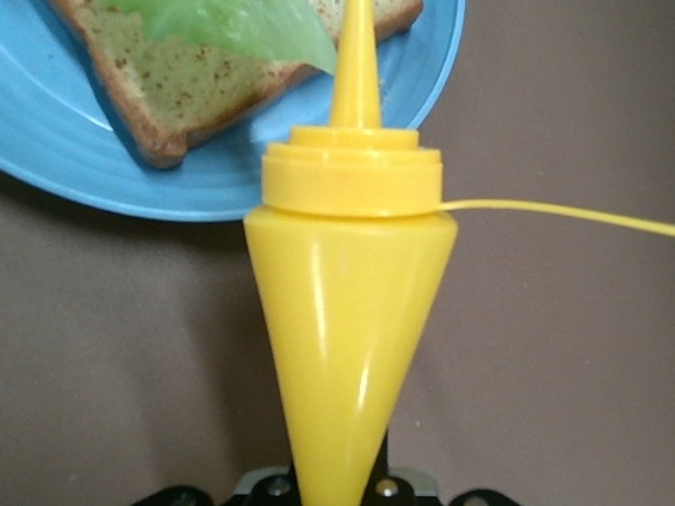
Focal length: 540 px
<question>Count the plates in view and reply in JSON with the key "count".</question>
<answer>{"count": 1}</answer>
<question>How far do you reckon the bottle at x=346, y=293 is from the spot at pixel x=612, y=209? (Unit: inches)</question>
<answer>about 8.2 in</answer>
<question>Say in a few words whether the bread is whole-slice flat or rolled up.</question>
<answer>lying flat</answer>
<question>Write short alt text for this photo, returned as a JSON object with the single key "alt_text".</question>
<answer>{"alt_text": "A yellow squeeze bottle held in front of a blue plate with bread and a green leaf on a brown surface"}</answer>
